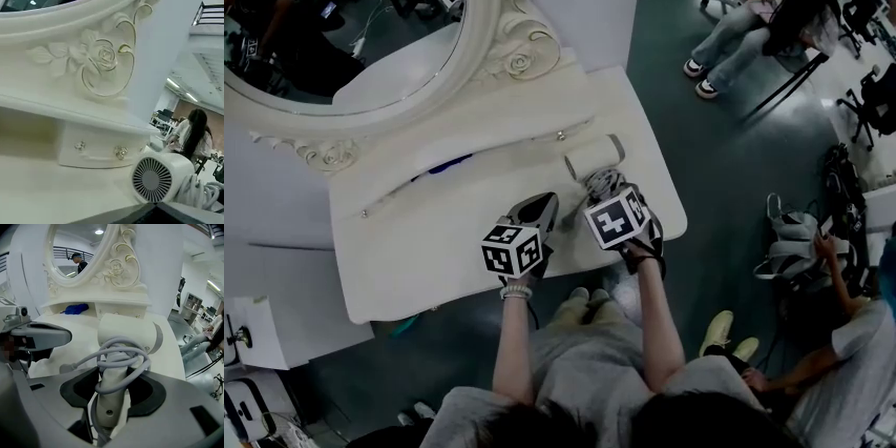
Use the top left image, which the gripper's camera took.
**Question:** Find the depth of the spot at column 214, row 79. A rough figure will do. Write numbers in words.
**Answer:** three hundred twelve centimetres

**Question:** In terms of distance to the camera, which is greater: the spot at column 77, row 203 or the spot at column 71, row 163?
**Answer:** the spot at column 71, row 163

**Question:** Tell me the distance from the camera to the spot at column 101, row 194. A rough figure will do. Write numbers in words.
**Answer:** seventeen centimetres

